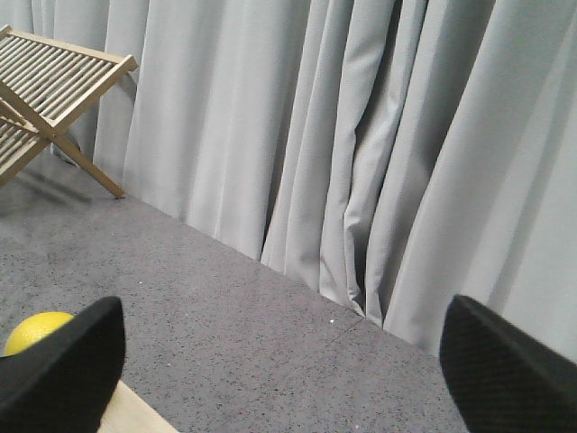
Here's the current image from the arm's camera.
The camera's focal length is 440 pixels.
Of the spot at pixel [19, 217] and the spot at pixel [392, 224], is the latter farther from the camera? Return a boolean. false
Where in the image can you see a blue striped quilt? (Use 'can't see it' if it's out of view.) can't see it
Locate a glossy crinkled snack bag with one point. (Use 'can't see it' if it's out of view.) can't see it
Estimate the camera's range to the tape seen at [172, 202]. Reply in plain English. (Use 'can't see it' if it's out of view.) can't see it
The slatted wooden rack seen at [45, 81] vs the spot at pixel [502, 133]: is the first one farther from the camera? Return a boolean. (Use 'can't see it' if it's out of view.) true
